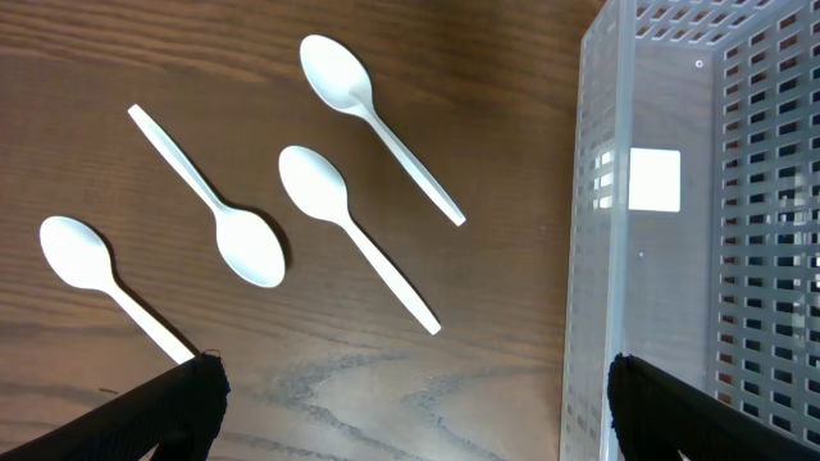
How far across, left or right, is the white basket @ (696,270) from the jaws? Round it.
right: 21 centimeters
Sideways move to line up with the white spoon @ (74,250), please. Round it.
left: 24 centimeters
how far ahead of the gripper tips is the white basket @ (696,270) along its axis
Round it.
roughly 19 centimeters
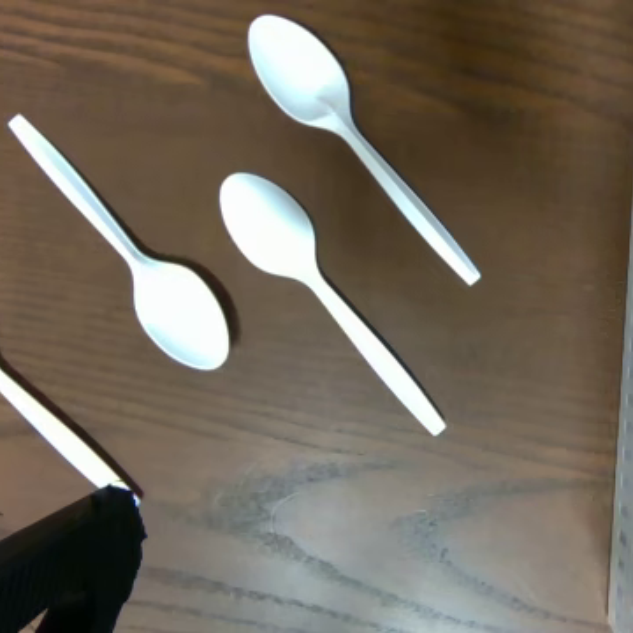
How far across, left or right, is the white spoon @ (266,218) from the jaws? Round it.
left: 7 centimeters
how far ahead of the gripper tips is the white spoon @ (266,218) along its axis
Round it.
roughly 21 centimeters
